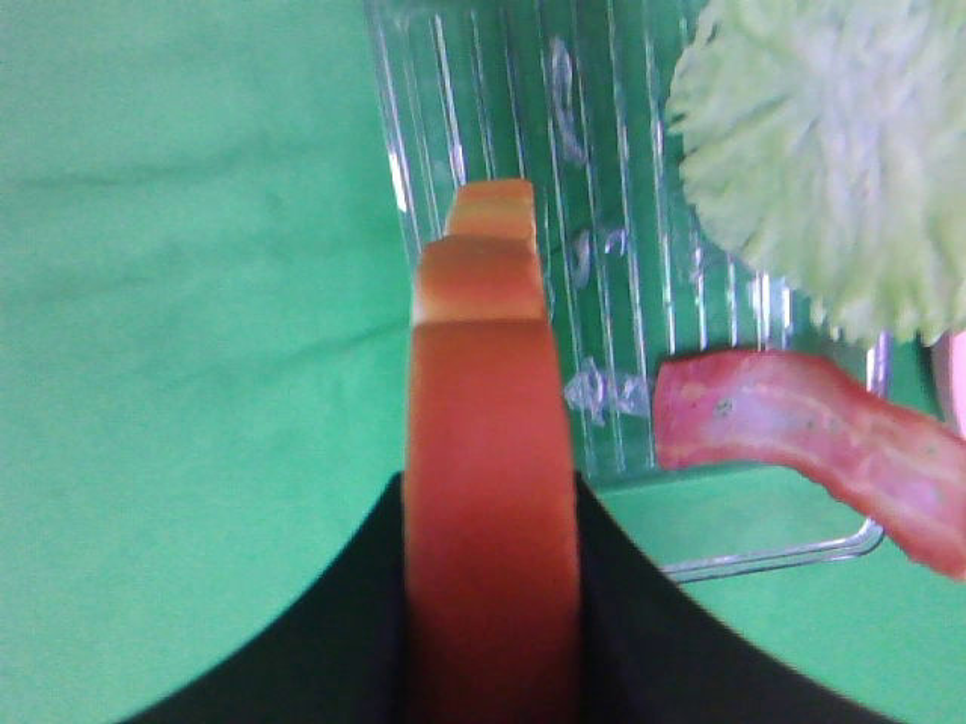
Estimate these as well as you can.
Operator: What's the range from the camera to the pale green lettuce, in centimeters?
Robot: 21.6 centimetres.
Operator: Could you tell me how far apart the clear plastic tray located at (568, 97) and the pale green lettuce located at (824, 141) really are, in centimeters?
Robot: 7.8 centimetres.
